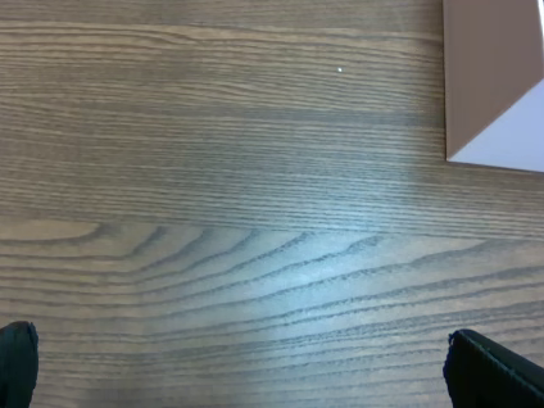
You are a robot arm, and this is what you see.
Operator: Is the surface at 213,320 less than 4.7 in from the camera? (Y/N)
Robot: N
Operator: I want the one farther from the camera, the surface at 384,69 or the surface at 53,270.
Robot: surface at 384,69
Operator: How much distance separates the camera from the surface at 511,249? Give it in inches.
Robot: 11.0
